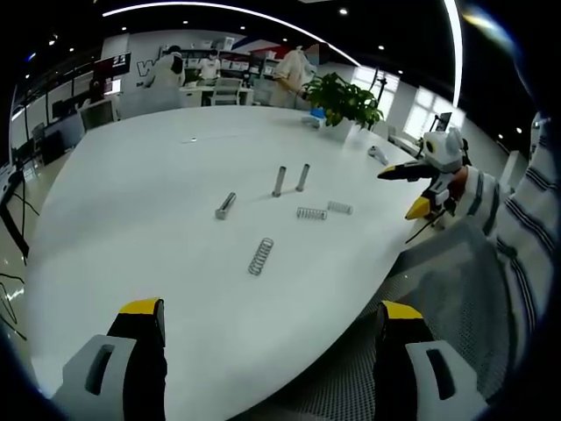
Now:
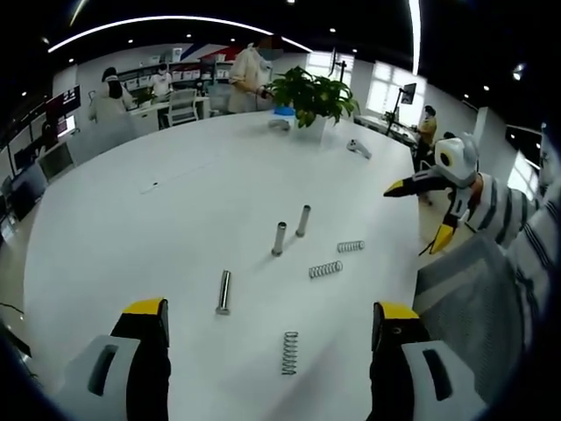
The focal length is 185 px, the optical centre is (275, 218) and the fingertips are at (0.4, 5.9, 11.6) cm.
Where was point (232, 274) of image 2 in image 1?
[236, 196]
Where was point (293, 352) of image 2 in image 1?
[265, 257]
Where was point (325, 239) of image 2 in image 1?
[319, 197]
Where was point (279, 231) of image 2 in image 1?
[279, 174]
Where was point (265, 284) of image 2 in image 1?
[259, 209]
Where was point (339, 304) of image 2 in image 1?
[317, 240]
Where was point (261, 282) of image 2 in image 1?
[257, 208]
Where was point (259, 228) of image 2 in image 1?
[268, 179]
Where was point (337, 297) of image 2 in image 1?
[317, 235]
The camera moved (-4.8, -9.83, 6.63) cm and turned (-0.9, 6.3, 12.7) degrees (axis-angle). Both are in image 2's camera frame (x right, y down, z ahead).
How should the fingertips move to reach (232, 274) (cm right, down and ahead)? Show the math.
Same point in image 1: (236, 196)
Lens distortion: small
With the camera's turn undone = (236, 196) rotated by (0.9, -6.3, -12.7) degrees = (210, 204)
Disparity in y = 204 - 274 = -70 px
Pixels from centre = 204 - 218 = -14 px
Depth = (focal length * move down - pixels from centre * move ahead) / disparity = (185 * (-9.83) - (-14) * 6.63) / (-70) = (-1818.55 - (-92.82)) / (-70) = -1725.73 / (-70) = 24.7 cm
Right of the camera: about -6.0 cm
Down from the camera: about 7.9 cm
From the fingertips = (right, down, depth) - fingertips = (-6.0, 7.9, 24.7) - (0.4, 5.9, 11.6) = (-6.4, 2.0, 13.1) cm
Would the fingertips close on that exact spot? no
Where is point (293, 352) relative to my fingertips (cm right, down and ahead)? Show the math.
Same point in image 1: (265, 257)
Lens distortion: too large to triangulate
Depth: about 16.9 cm
Right of the camera: about 2.1 cm
Down from the camera: about 15.2 cm
From the fingertips = (right, down, depth) - fingertips = (2.1, 15.2, 16.9) - (0.4, 5.9, 11.6) = (1.7, 9.3, 5.3) cm
Would the fingertips close on that exact spot? no
